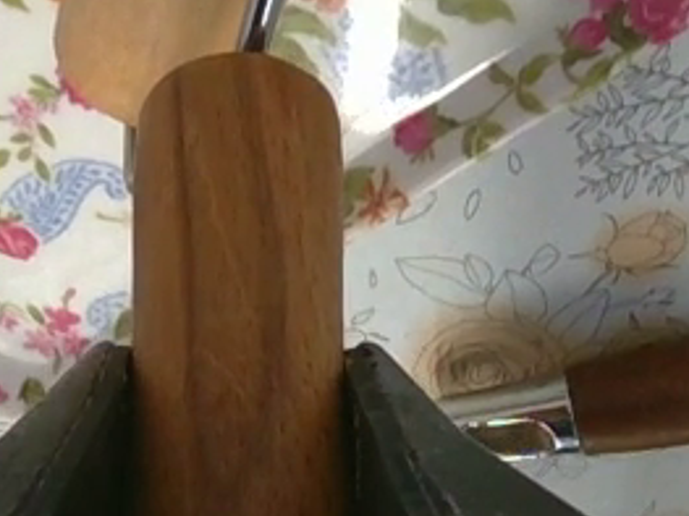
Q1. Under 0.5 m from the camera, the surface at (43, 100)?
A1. yes

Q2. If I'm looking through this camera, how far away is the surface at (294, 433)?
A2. approximately 12.0 cm

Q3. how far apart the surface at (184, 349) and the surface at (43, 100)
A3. approximately 15.5 cm

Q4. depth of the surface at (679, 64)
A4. approximately 25.2 cm

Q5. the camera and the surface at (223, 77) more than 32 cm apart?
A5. no

